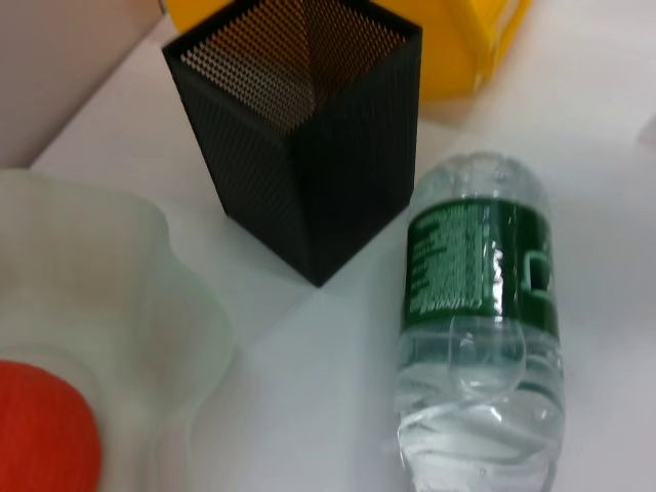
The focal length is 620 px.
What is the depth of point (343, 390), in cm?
27.2
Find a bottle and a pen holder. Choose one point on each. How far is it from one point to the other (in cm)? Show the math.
Bottle: pixel (478, 308), depth ≈ 22.1 cm
Pen holder: pixel (308, 132), depth ≈ 22.0 cm
Gap in the image plane ≈ 8.6 cm
Depth gap = 22.1 - 22.0 = 0.1 cm
Distance = sqrt(gap in the image plane^2 + depth gap^2) = sqrt(8.6^2 + 0.1^2) = 8.6 cm
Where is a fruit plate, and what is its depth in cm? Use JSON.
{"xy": [103, 288], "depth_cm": 28.7}
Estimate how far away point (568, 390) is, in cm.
26.2
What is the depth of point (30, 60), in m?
0.343
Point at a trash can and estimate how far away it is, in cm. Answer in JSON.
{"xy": [351, 169], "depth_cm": 25.5}
